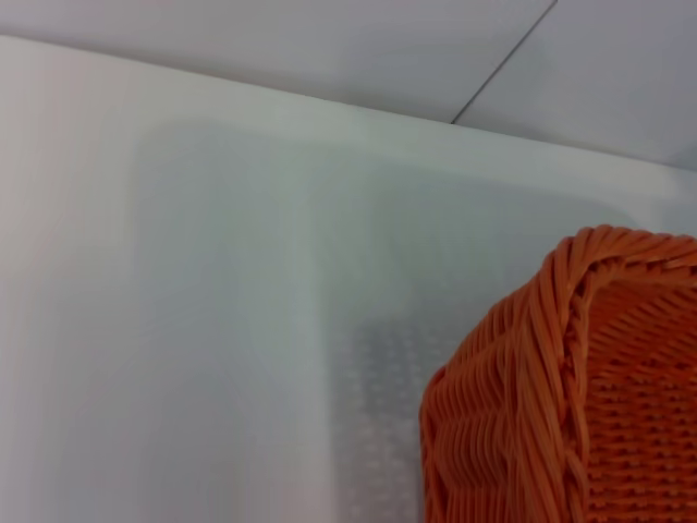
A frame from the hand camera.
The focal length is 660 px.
Report the point-to-point distance between point [382, 257] and point [351, 222].
[A] 0.3 centimeters
[B] 2.4 centimeters
[C] 1.2 centimeters
[D] 0.6 centimeters

[B] 2.4 centimeters

Work out how far point [32, 327] is from the camera's viewpoint.
[A] 6.0 centimeters
[B] 50.8 centimeters
[C] 12.2 centimeters
[D] 24.9 centimeters

[D] 24.9 centimeters

What's the length of the vector from point [357, 328] to point [184, 250]?
[A] 8.6 centimeters
[B] 16.1 centimeters

[A] 8.6 centimeters

what is distance of point [357, 328] to the camera
[A] 30.9 centimeters
[B] 19.2 centimeters
[C] 7.4 centimeters
[D] 11.9 centimeters

[A] 30.9 centimeters

dist point [32, 327] to point [272, 295]?
[A] 25.7 centimeters
[B] 9.8 centimeters
[C] 15.8 centimeters

[B] 9.8 centimeters

If I'm looking through this camera, how far away is point [430, 281]?
[A] 17.3 centimeters
[B] 34.1 centimeters

[B] 34.1 centimeters

Camera-wise, point [184, 250] or point [351, 222], which is closer?
[A] point [184, 250]
[B] point [351, 222]

[A] point [184, 250]

